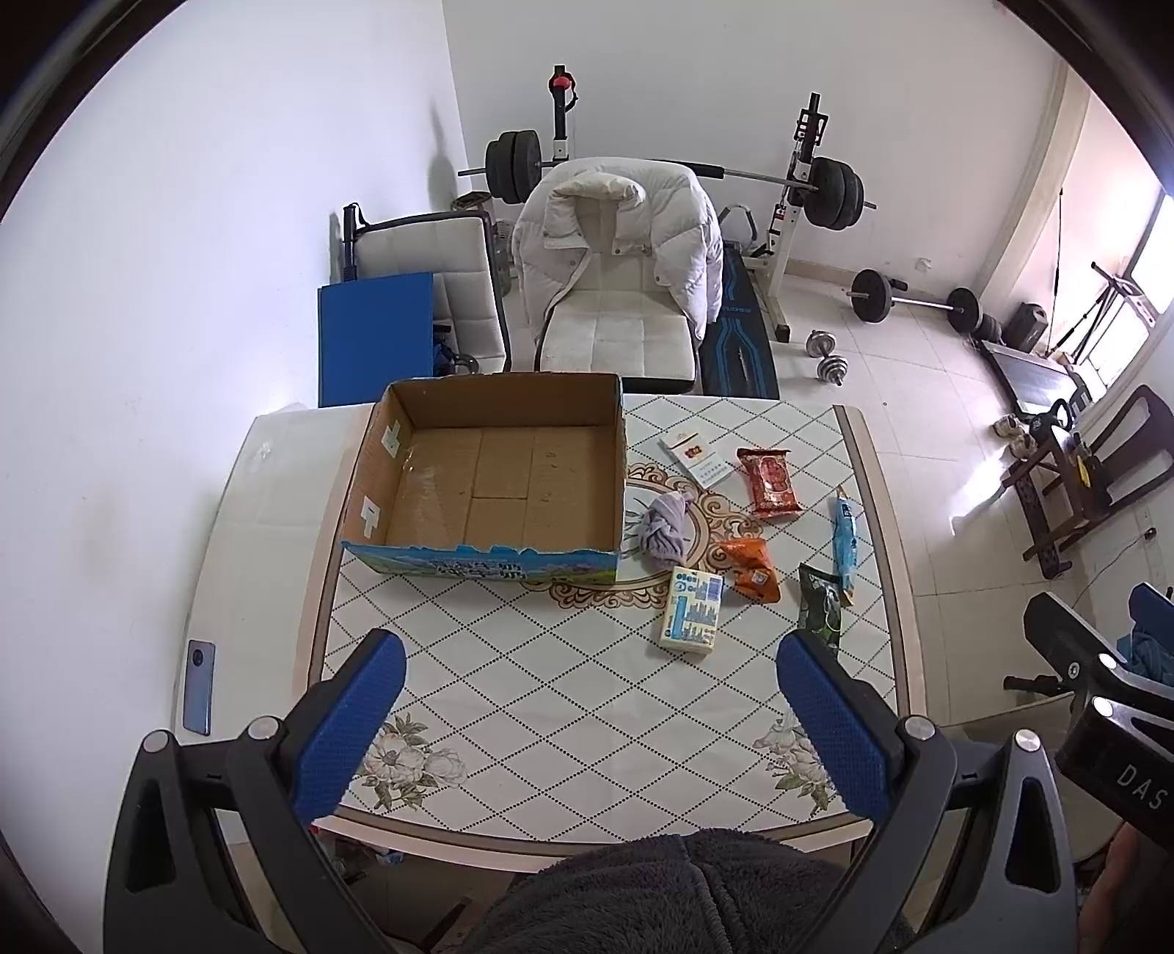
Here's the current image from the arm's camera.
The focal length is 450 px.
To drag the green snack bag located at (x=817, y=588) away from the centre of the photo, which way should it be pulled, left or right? Right.
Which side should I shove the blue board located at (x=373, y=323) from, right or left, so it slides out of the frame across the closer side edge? Right.
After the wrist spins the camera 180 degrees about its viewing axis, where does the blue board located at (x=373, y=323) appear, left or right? Right.
